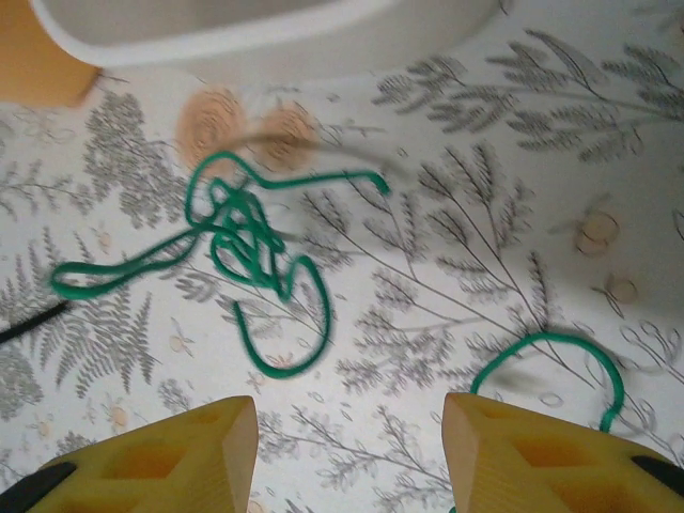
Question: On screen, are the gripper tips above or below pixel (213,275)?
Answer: below

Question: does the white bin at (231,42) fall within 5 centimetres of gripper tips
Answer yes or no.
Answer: no

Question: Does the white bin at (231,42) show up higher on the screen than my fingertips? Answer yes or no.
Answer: yes

